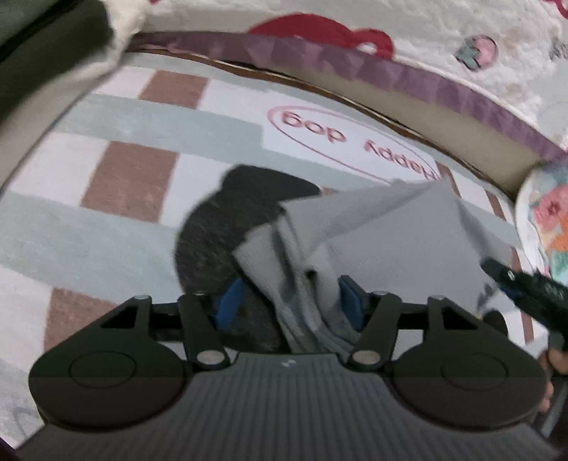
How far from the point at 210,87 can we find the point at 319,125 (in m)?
0.14

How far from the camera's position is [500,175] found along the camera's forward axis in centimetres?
47.7

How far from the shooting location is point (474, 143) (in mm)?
409

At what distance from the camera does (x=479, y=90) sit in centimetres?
30.1

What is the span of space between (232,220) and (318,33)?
0.844ft

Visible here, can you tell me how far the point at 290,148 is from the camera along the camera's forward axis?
265mm

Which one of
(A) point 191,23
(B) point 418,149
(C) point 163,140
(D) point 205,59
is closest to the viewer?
(C) point 163,140

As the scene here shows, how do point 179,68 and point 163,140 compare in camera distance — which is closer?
point 163,140

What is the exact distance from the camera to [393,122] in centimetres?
39.0

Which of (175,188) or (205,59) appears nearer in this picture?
(175,188)

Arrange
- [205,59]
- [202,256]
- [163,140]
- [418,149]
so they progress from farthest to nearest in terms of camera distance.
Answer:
[418,149], [205,59], [163,140], [202,256]

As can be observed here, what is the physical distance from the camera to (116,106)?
0.21m

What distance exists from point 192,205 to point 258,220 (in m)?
0.05

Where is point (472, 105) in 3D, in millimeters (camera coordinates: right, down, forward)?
(301, -187, 325)

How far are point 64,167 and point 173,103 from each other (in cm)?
12.8

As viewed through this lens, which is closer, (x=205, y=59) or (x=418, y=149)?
(x=205, y=59)

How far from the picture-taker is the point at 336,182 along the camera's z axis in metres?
0.27

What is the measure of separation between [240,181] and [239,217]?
1.40 inches

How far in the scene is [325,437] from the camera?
3.6 centimetres

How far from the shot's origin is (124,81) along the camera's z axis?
8.94 inches

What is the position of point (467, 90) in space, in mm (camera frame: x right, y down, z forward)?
(282, -202, 307)

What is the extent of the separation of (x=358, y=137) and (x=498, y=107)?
0.28 metres

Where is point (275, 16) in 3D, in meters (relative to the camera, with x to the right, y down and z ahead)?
(-0.014, -0.245, 0.250)
